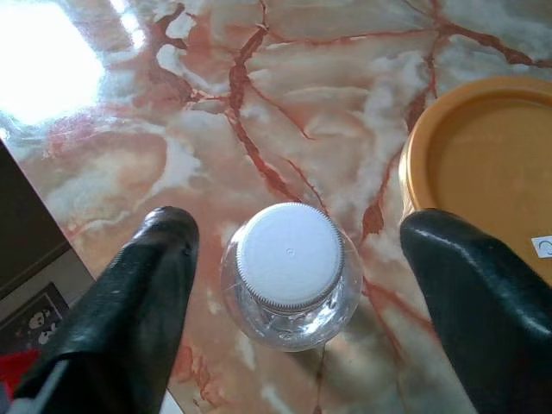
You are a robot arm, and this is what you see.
Q: What depth would a depth sensor at the camera report for the spot at pixel (535,56)? Roughly is fine.
A: approximately 29 cm
Q: How far is the spot at pixel (47,291) from where the picture was taken? Roughly is fine.
A: approximately 100 cm
Q: Estimate depth: the spot at pixel (456,281). Roughly is fine.
A: approximately 8 cm
Q: What's the depth of the spot at pixel (398,394) in this frame? Roughly is fine.
A: approximately 20 cm
Q: Please tell me the depth of the spot at pixel (150,44) as seen from the camera. Roughly is fine.
A: approximately 31 cm
